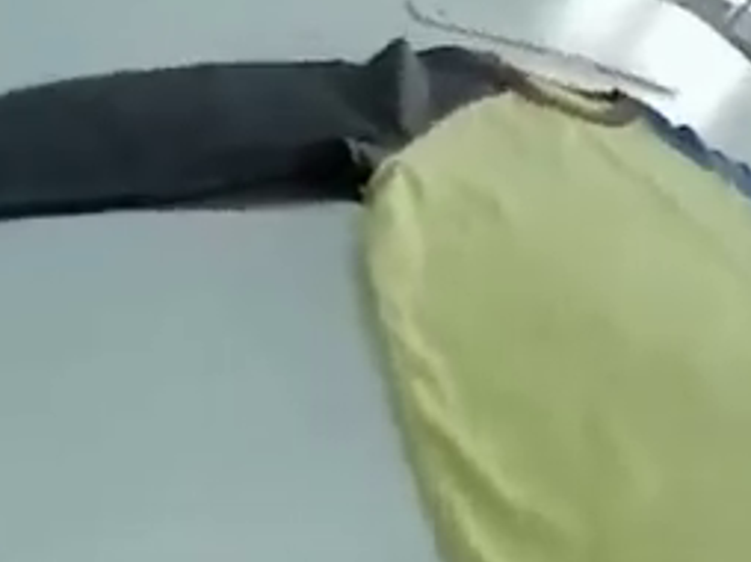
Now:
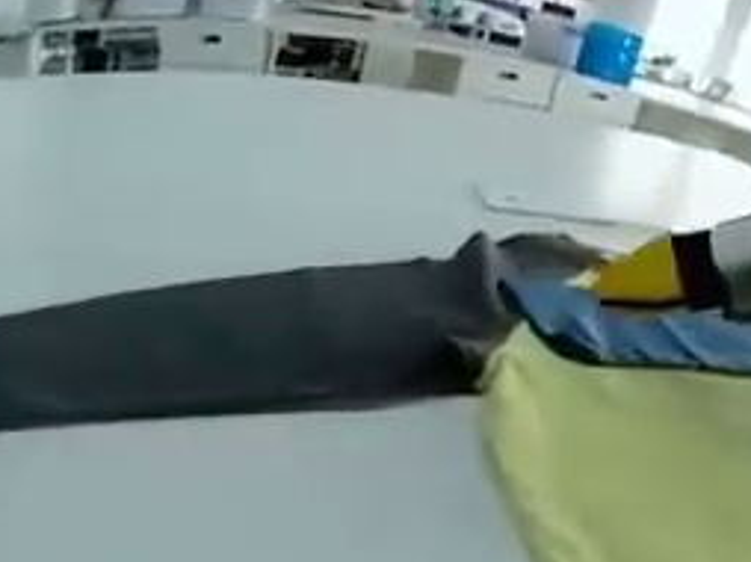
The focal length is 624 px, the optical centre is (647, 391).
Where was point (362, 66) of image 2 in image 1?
out of view
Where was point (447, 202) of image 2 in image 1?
[377, 10]
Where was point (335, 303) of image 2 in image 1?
[233, 99]
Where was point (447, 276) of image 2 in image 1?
[358, 80]
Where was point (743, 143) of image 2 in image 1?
[705, 2]
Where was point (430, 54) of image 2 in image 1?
out of view
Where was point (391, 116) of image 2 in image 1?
out of view
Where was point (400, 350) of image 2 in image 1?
[290, 151]
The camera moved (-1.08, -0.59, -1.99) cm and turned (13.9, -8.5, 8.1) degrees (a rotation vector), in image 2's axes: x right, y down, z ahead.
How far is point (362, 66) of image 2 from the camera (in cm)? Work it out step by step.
In image 1: out of view, so can't triangulate
Estimated depth ≈ 406.8 cm
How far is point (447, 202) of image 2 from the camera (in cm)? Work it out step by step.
In image 1: (377, 10)
Lens distortion: too large to triangulate
Estimated depth ≈ 49.4 cm
